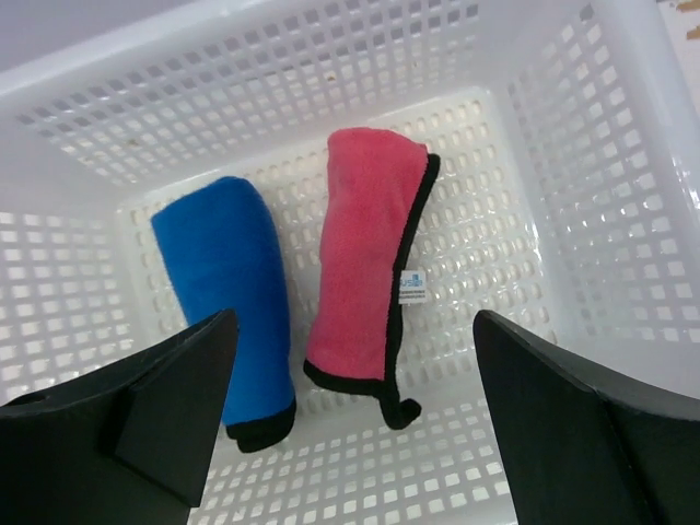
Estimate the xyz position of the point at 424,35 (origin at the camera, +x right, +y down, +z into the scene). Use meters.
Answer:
(0.036, -0.129, 0.236)

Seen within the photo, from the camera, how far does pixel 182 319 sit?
0.965 ft

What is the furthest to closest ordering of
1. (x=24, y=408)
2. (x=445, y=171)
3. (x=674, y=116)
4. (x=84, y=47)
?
1. (x=445, y=171)
2. (x=84, y=47)
3. (x=674, y=116)
4. (x=24, y=408)

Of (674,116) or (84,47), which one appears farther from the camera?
(84,47)

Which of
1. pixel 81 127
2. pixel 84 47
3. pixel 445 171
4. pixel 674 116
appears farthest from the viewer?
pixel 445 171

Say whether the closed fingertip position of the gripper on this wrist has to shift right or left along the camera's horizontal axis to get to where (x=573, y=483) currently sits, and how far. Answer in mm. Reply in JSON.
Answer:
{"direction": "right", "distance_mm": 43}

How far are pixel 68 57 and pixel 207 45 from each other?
6.5 centimetres

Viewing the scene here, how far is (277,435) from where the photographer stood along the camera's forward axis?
246 millimetres

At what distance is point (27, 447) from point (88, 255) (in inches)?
9.76

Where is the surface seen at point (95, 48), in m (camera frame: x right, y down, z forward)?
(-0.123, -0.103, 0.198)

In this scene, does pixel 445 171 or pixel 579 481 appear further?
pixel 445 171

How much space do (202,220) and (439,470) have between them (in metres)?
0.187

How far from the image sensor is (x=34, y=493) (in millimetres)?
60

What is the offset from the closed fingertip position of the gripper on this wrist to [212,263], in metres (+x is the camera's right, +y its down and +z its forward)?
(-0.081, -0.021, 0.093)

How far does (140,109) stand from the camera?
0.230 meters

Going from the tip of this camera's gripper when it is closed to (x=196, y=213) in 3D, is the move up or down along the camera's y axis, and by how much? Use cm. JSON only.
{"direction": "up", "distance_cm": 4.9}

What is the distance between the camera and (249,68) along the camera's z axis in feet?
0.728

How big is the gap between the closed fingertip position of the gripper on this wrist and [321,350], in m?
0.099

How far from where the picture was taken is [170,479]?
0.097m

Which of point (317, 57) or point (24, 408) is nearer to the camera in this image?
point (24, 408)

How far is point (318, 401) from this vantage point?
0.939ft

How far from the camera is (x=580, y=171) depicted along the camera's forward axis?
0.237 metres

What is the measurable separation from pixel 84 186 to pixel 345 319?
0.184m

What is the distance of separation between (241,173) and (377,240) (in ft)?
0.394

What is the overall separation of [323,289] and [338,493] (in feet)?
0.360

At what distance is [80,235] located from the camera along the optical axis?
0.866ft

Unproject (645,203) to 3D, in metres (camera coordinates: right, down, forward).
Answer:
(0.135, -0.031, 0.200)
